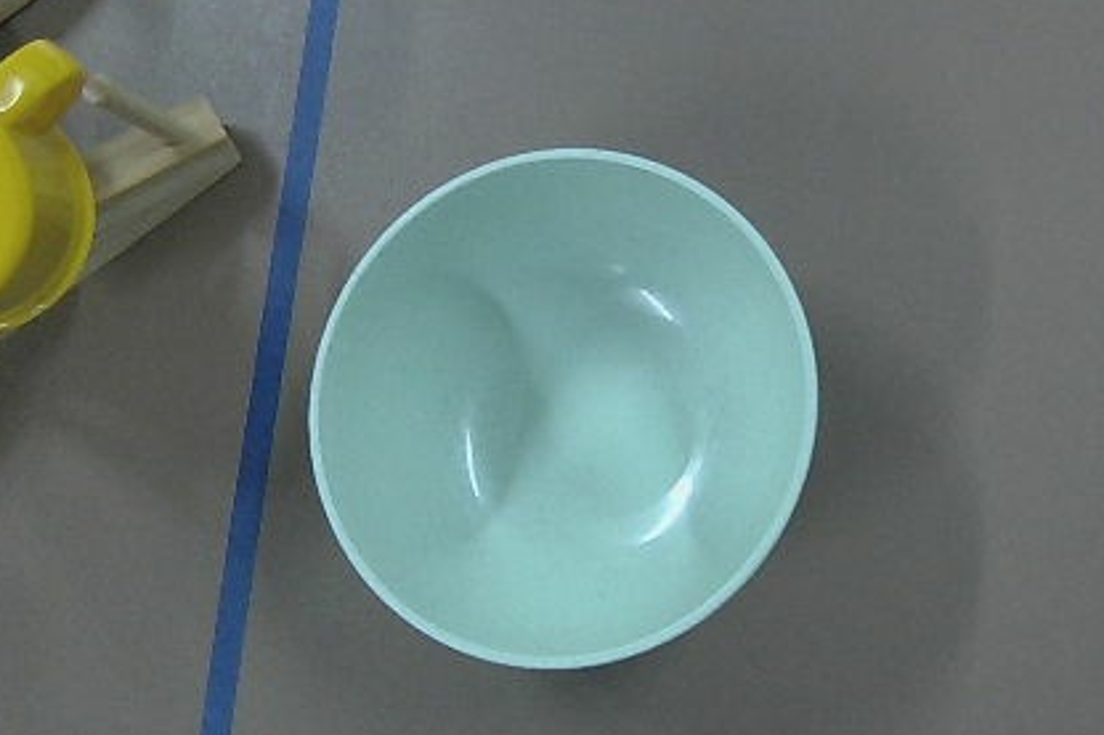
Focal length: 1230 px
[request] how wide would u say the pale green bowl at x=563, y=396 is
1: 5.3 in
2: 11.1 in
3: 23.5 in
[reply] 1
